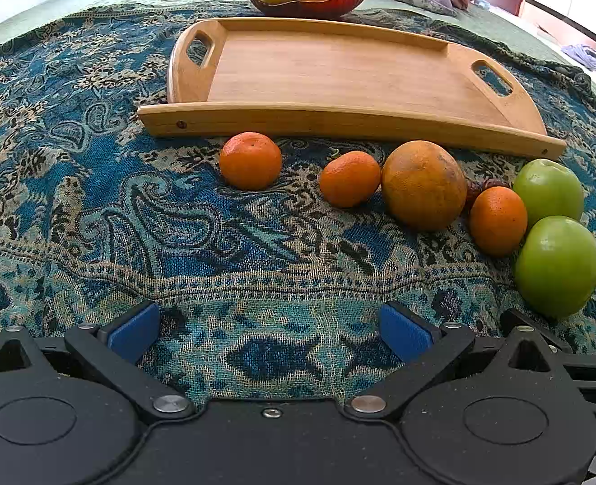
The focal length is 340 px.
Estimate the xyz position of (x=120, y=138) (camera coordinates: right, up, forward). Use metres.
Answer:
(-0.131, 0.076, 0.217)

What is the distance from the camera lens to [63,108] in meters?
0.25

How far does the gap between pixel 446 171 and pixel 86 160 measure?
23.3 cm

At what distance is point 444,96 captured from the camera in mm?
295

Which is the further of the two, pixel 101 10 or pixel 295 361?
pixel 101 10

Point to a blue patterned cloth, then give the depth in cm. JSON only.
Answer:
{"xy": [93, 220], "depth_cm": 16.5}

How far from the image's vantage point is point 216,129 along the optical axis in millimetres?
219

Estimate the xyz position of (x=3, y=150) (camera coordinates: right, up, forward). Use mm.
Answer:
(-262, 79, 206)

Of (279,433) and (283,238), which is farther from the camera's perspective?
(283,238)

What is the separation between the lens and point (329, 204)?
192 mm

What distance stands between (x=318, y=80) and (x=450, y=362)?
0.904 ft

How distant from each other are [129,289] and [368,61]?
13.05 inches

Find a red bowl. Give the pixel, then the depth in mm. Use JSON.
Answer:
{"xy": [309, 9], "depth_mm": 421}

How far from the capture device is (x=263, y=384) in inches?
4.88

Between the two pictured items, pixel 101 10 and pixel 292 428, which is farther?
pixel 101 10

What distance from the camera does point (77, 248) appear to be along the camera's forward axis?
0.15m

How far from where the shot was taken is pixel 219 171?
20.0 centimetres

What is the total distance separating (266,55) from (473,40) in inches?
17.39

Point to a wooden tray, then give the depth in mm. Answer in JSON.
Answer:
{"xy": [341, 71], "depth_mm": 303}

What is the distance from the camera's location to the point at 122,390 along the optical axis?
0.06 metres
